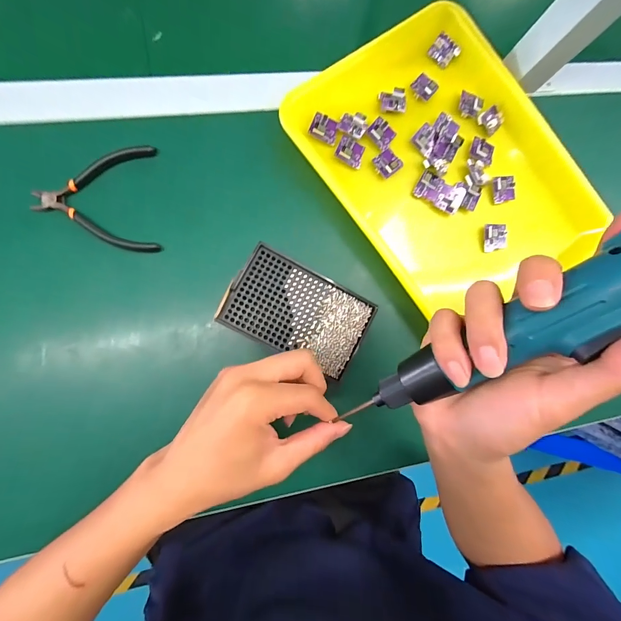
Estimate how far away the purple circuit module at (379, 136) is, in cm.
33.8
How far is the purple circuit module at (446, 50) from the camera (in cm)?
36.4
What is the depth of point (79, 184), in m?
0.29
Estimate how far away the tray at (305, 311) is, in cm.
32.6
